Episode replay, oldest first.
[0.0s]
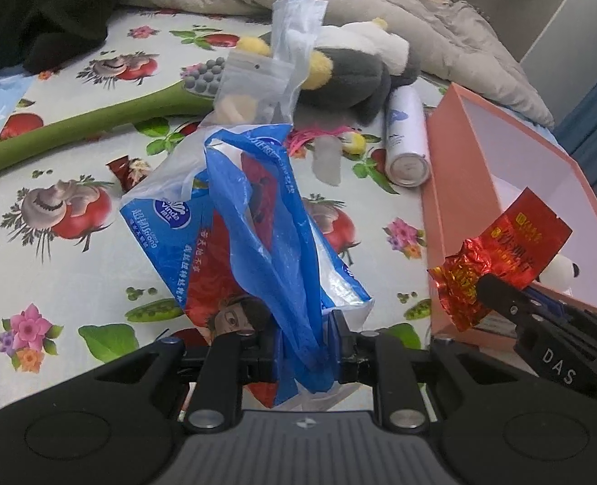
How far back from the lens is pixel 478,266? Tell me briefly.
21.0 cm or so.
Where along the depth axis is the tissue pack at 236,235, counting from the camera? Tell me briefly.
I'd say 12.9 cm.
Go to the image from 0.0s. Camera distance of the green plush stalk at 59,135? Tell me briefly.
The green plush stalk at 59,135 sits about 29.5 cm away.
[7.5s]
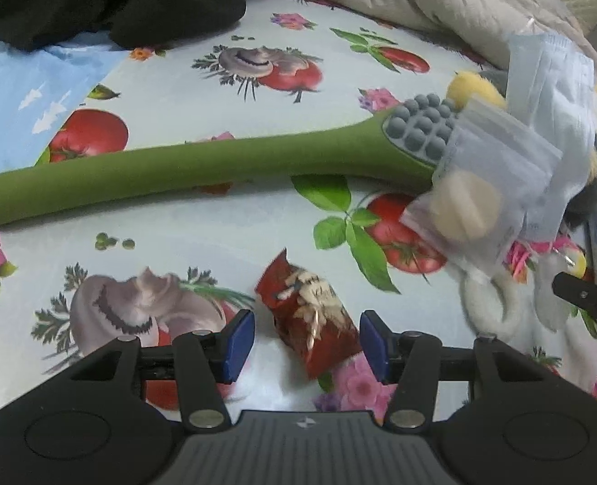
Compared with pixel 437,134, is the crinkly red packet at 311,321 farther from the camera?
no
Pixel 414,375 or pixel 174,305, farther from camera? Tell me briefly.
Farther: pixel 174,305
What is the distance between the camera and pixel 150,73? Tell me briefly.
26.3 cm or so.
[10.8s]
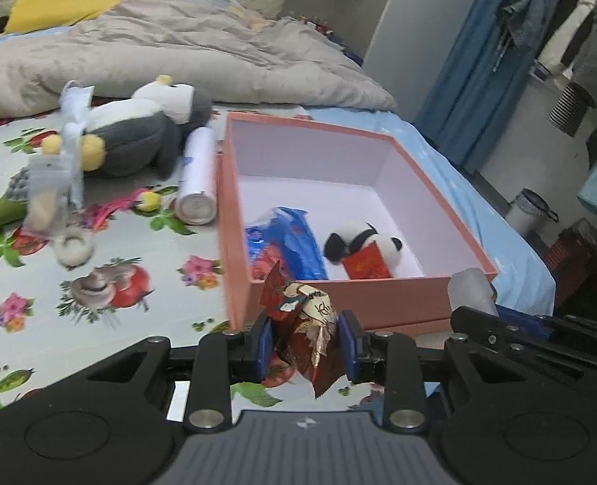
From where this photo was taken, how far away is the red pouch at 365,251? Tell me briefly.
Estimated at 43.3 cm.
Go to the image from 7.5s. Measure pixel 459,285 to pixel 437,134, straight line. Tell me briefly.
~11.2 cm
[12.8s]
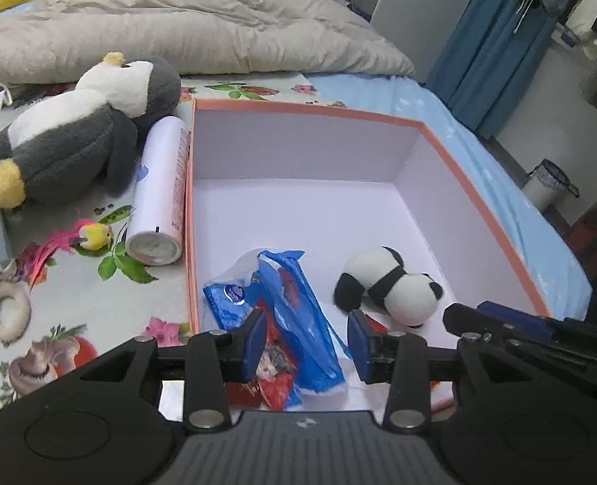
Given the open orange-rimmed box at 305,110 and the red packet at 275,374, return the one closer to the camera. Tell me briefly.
The red packet, it seems.
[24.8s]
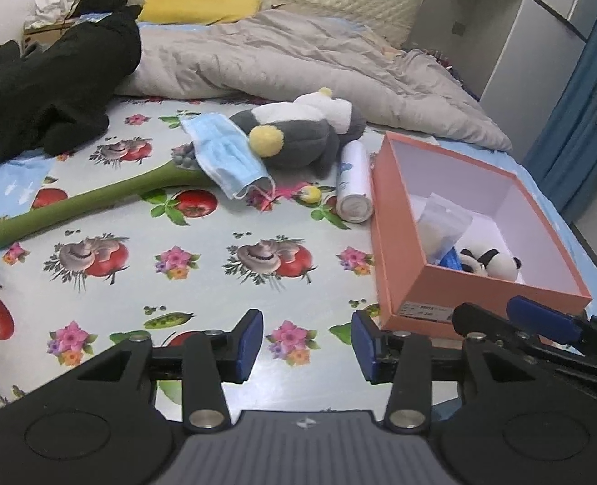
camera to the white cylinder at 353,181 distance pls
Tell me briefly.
55.3 cm or so.
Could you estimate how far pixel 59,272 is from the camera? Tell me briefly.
35.9 cm or so.
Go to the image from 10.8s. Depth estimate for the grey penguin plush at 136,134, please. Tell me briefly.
Looks like 42.7 cm.
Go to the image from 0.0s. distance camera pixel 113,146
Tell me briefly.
Depth: 33.4 cm.
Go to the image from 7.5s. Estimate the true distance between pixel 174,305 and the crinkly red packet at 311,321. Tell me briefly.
~7.5 cm
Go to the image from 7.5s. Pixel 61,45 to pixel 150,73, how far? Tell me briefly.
Roughly 14.4 cm in a straight line.
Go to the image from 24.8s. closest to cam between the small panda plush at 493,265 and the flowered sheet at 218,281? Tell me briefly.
The flowered sheet, by the look of it.
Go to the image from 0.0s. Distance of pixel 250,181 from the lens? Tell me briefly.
It's about 14.0 cm away.
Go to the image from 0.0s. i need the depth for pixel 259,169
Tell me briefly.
About 14.1 cm from the camera.
